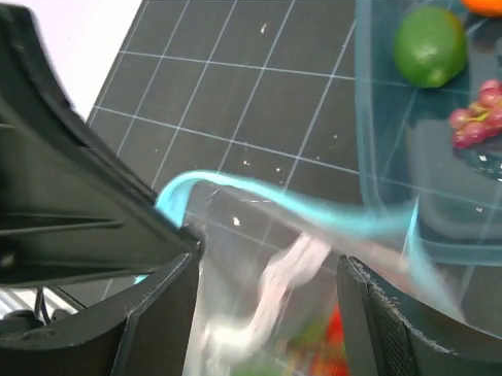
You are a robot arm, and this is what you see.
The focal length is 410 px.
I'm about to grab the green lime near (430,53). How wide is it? approx. 66 mm
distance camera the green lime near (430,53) approx. 373 mm
